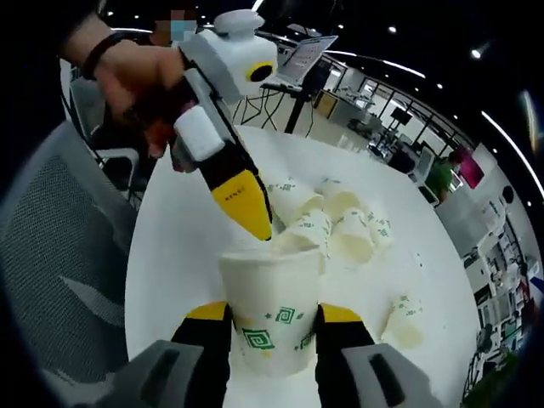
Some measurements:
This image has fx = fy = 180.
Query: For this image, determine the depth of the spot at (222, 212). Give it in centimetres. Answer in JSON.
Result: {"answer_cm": 26.4}
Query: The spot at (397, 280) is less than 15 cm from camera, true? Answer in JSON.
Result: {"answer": false}
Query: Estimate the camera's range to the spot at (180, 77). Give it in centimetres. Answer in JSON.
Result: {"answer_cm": 8.0}
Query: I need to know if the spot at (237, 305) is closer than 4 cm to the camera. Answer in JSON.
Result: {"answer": false}
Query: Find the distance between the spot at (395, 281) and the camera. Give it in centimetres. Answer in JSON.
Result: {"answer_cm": 28.4}
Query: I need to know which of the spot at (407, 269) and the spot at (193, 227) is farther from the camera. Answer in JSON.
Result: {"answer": "spot at (407, 269)"}
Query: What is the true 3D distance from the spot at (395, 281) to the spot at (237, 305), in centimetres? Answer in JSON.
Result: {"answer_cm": 34.3}
